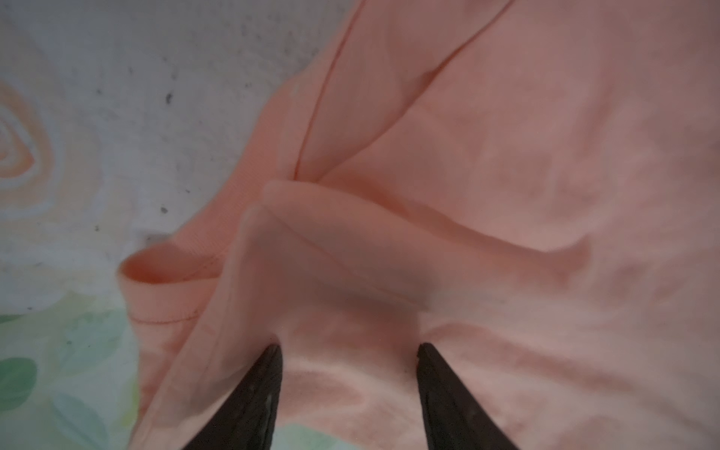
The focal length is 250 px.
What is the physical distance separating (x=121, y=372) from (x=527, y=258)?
168 millimetres

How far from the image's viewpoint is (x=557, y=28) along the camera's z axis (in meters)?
0.07

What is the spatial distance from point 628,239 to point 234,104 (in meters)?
0.14

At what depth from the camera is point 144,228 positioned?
0.09 meters

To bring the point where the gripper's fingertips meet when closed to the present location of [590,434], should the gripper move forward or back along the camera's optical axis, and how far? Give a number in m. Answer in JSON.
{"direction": "forward", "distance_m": 0.018}

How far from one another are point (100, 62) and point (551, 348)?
18.2cm

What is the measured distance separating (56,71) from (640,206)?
19.4cm

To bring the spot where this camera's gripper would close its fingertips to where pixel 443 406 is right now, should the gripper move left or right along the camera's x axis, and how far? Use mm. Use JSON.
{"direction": "right", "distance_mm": 29}

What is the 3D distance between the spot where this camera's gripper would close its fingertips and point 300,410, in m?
0.03

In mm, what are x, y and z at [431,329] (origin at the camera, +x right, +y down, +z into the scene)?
(31, 40, 98)

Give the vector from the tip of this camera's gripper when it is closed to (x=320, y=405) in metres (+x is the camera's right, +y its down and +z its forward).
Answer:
(-0.012, 0.022, 0.010)

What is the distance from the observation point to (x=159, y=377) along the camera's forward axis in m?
0.10

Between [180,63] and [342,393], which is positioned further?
[342,393]

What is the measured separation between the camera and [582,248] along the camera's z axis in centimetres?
8.9

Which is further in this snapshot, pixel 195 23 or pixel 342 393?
pixel 342 393

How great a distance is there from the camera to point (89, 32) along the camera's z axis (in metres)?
0.07

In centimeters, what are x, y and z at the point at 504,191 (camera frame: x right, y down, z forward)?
(5.1, -0.8, 8.4)

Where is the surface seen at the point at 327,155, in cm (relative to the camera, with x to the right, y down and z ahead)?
(-0.8, -1.9, 8.3)

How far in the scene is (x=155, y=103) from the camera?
80mm

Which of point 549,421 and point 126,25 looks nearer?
point 126,25

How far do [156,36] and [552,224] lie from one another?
138 mm

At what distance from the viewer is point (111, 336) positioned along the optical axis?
10.2 cm

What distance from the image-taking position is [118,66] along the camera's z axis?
0.08 metres

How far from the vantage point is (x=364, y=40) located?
0.252 ft

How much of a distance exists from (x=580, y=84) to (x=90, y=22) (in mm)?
147
